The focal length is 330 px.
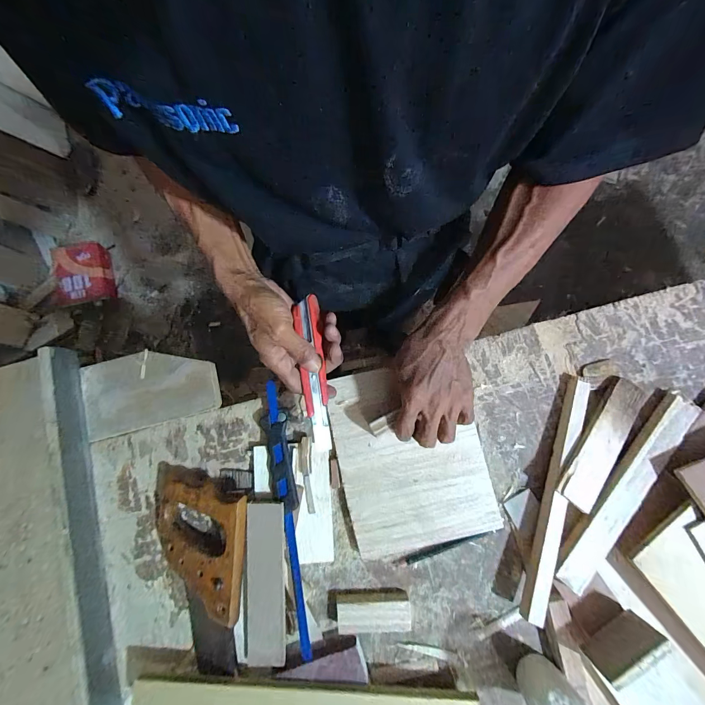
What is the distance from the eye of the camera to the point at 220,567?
0.362 m

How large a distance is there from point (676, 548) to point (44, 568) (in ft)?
2.382

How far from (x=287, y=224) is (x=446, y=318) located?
0.588 feet

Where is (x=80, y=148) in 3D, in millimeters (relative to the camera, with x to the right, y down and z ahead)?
(-1290, -964, 1545)

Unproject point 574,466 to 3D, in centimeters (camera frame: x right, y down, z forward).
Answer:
(25.6, 13.2, 37.6)

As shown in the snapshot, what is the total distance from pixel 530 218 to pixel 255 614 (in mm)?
503

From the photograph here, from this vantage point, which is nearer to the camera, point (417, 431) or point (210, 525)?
point (417, 431)

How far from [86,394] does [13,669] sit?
314 millimetres

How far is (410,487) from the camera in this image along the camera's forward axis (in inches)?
15.28

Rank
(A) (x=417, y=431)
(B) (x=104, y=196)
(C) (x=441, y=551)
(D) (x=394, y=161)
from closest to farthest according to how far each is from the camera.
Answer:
(D) (x=394, y=161)
(A) (x=417, y=431)
(C) (x=441, y=551)
(B) (x=104, y=196)

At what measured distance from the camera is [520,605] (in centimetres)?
35.9

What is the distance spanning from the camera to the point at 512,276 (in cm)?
32.4

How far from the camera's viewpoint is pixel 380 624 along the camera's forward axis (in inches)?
14.48

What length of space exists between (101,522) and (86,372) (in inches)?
7.58

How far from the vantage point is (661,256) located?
137.7 centimetres

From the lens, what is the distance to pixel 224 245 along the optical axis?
0.327m

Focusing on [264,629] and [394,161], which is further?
[264,629]

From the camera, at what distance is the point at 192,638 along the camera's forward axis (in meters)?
0.385

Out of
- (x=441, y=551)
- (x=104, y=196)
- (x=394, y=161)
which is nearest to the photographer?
(x=394, y=161)

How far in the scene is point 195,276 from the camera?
54.92 inches

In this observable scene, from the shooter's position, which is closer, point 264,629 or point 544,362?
point 264,629

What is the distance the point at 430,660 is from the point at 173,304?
1413mm

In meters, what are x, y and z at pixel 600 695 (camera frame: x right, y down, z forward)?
(0.272, 0.377, 0.358)
